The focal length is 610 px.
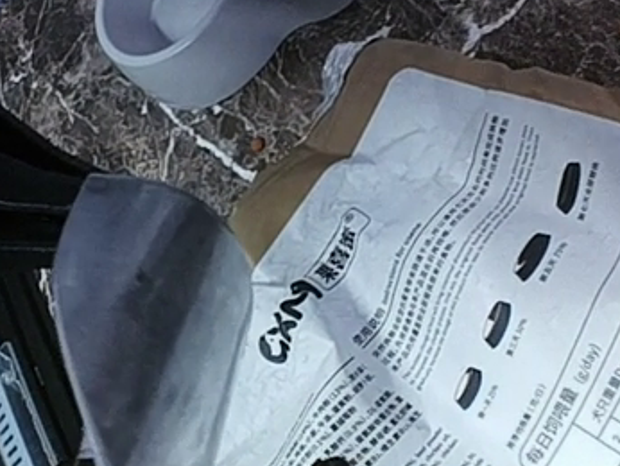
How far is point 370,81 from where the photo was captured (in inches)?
11.42

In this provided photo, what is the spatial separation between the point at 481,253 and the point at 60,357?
1.167 feet

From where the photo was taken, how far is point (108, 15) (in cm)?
41.9

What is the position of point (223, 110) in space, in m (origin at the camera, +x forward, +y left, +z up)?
(0.411, 0.059, 0.084)

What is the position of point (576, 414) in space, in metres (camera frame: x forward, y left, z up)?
(0.194, -0.093, -0.063)

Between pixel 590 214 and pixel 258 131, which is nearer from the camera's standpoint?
pixel 590 214

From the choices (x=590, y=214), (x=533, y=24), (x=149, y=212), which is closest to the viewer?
(x=149, y=212)

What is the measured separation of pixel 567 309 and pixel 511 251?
0.101 feet

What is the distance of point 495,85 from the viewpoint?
23.9cm

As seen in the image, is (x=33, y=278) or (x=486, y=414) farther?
(x=33, y=278)

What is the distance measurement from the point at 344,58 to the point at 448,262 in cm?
12.4

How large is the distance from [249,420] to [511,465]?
123 mm

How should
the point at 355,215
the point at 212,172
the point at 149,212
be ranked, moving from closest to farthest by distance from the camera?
the point at 149,212
the point at 355,215
the point at 212,172

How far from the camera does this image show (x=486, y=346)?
0.218m

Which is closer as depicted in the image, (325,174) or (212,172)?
(325,174)

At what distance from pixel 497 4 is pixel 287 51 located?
0.140 m

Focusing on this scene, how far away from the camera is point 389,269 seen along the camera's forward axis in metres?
0.252

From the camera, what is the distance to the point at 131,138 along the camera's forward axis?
451 mm

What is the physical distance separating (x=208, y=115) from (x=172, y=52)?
58 millimetres

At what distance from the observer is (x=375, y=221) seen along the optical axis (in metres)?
0.266

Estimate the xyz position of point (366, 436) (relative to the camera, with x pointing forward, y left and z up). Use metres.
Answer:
(0.228, -0.023, -0.077)

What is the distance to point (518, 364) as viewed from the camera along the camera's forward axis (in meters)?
0.209

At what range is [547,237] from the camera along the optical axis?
8.13 inches
